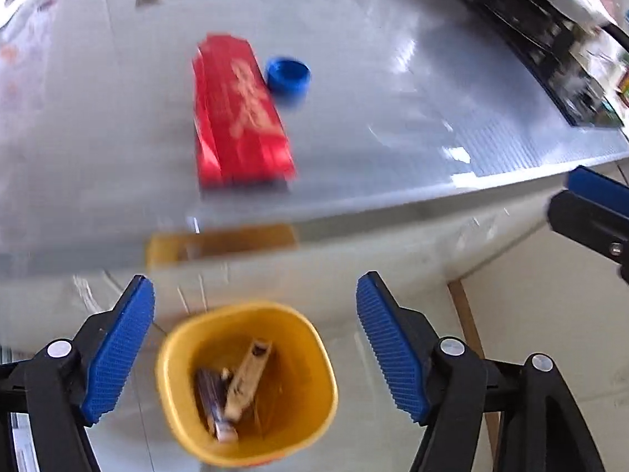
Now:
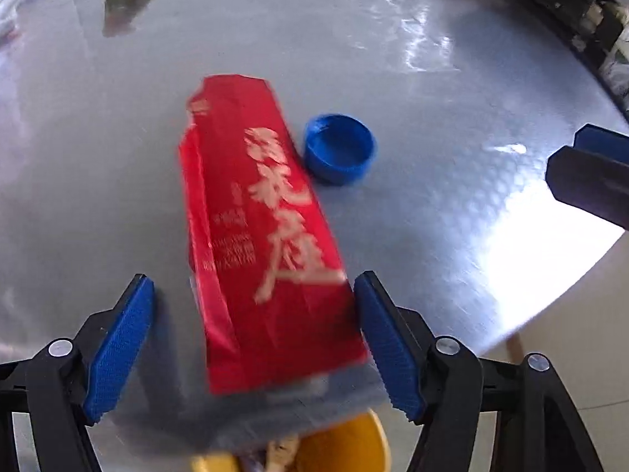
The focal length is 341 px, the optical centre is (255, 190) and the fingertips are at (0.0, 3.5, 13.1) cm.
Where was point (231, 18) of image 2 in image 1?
[231, 4]
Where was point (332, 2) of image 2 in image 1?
[307, 1]
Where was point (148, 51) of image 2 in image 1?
[167, 23]
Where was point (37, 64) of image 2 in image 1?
[74, 25]
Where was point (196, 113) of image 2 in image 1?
[201, 52]
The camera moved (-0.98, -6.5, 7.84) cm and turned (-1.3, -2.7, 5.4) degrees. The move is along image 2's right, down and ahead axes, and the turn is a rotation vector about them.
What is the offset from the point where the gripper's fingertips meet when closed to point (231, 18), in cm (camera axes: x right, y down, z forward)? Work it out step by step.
In image 1: (231, 4)
Lens distortion: too large to triangulate
Estimated depth ≈ 22.0 cm
Right of the camera ≈ -1.7 cm
Down from the camera ≈ -12.2 cm
Offset = (right, down, depth) - fingertips = (-1.7, -12.2, 22.0) - (0.0, 3.5, 13.1) = (-1.7, -15.7, 8.9) cm
Is that point where the fingertips would close? no
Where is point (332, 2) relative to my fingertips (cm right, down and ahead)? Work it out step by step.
In image 1: (307, 1)
Lens distortion: too large to triangulate
Estimated depth ≈ 23.8 cm
Right of the camera ≈ 6.1 cm
Down from the camera ≈ -15.0 cm
Offset = (right, down, depth) - fingertips = (6.1, -15.0, 23.8) - (0.0, 3.5, 13.1) = (6.1, -18.5, 10.7) cm
Is that point where the fingertips would close? no
